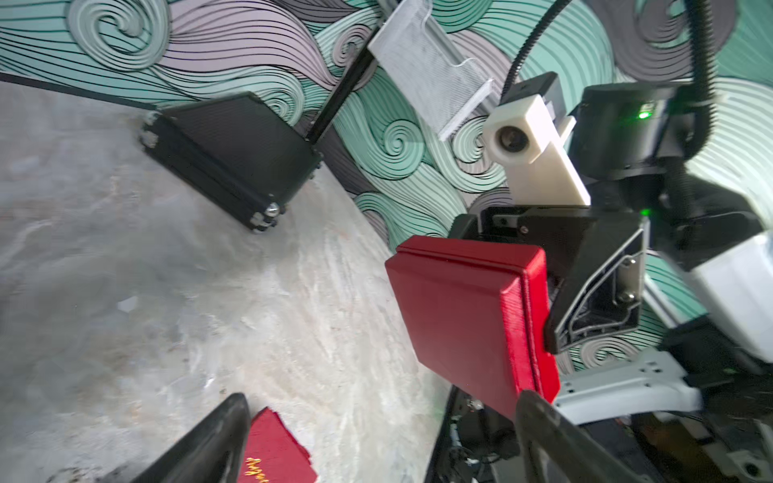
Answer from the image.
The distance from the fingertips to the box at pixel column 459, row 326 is 6.8 cm.
